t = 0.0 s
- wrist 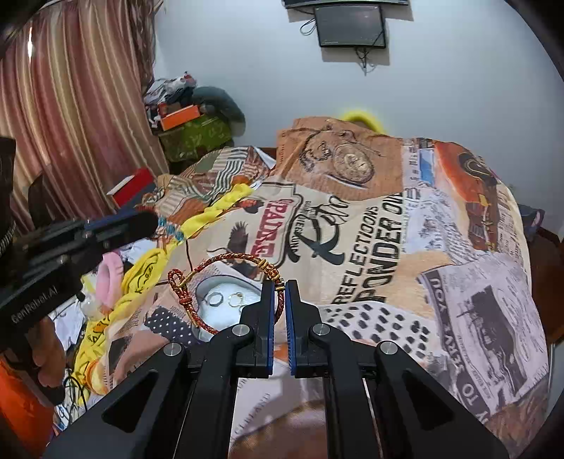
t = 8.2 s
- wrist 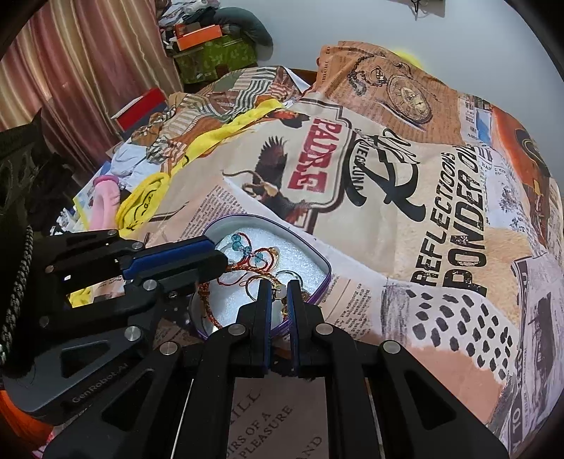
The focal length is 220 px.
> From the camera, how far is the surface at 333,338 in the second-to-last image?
around 7.3 cm
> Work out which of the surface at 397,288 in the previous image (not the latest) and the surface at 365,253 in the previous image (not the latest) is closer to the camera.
the surface at 397,288 in the previous image (not the latest)
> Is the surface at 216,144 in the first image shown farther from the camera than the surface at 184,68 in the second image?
yes
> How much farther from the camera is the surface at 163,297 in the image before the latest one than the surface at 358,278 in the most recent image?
13.0 cm
